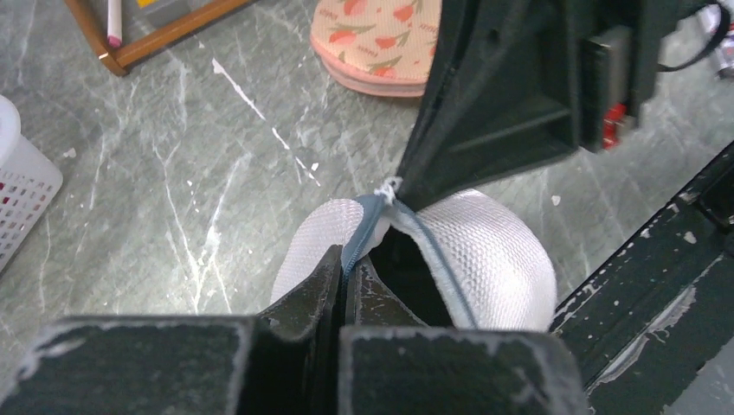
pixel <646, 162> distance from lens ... 378mm
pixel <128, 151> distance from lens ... 389mm
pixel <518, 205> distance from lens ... 369mm
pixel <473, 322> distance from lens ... 154mm
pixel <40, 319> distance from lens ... 347mm
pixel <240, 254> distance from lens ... 360mm
